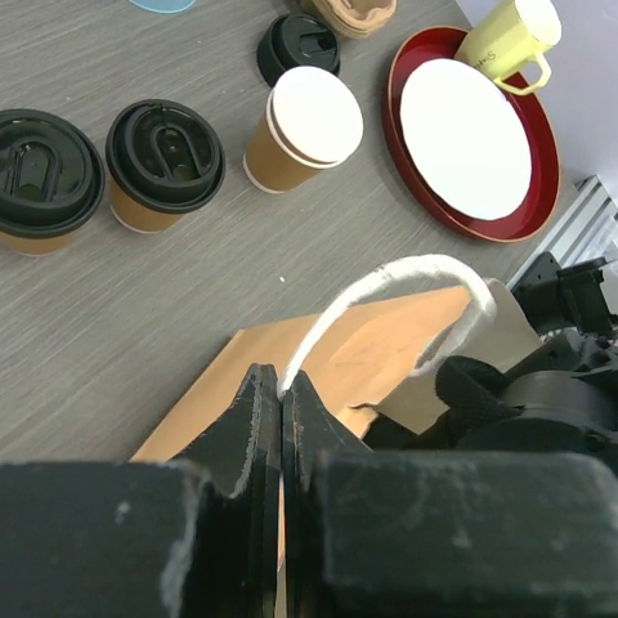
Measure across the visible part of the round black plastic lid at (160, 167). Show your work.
Actual span ≈ 8.1 cm
Endpoints: (146, 204), (185, 107)
Span in the image = √((185 - 146)² + (204 - 107)²) = 105 px
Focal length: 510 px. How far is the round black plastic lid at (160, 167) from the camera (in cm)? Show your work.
Distance = focal length × actual span / span in the image = 510 × 8.1 / 105 = 39.3 cm
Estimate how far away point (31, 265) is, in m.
0.41
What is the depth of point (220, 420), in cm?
9.9
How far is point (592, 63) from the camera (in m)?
0.71
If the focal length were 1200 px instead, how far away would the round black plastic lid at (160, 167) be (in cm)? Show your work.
Distance = focal length × actual span / span in the image = 1200 × 8.1 / 105 = 92.6 cm
